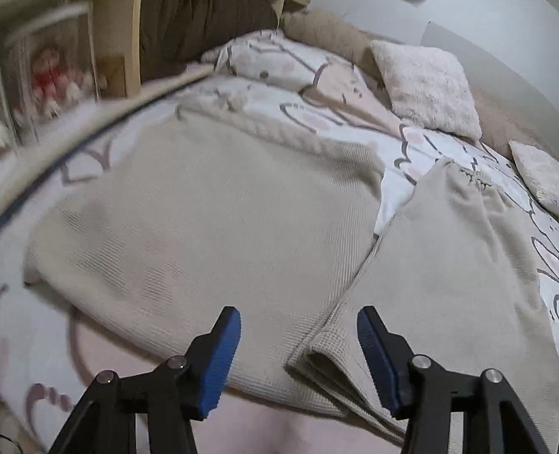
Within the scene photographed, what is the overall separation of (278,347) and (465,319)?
201mm

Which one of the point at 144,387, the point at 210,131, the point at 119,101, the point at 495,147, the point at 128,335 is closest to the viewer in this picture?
the point at 144,387

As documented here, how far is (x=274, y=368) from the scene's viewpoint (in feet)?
0.457

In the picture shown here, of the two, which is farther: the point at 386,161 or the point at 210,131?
the point at 386,161

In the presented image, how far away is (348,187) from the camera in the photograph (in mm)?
295

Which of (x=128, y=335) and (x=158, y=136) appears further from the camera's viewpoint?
(x=158, y=136)

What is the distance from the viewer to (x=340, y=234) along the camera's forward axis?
242 mm

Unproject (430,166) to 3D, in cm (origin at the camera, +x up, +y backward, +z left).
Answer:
(13.4, -46.3, -31.4)

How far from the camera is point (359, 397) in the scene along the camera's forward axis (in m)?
0.130

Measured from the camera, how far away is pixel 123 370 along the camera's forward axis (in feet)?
0.412

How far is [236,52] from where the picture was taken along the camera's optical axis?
1.780 feet

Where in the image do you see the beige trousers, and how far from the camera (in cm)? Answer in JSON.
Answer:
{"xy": [438, 277], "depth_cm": 23.3}

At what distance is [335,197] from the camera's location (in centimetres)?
27.9

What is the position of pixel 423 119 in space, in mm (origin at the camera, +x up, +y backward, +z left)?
(328, -626, -415)

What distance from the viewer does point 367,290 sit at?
0.603 feet

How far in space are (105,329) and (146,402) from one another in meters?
0.113

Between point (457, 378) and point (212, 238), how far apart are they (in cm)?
18.1

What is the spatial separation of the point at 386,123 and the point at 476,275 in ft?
1.379
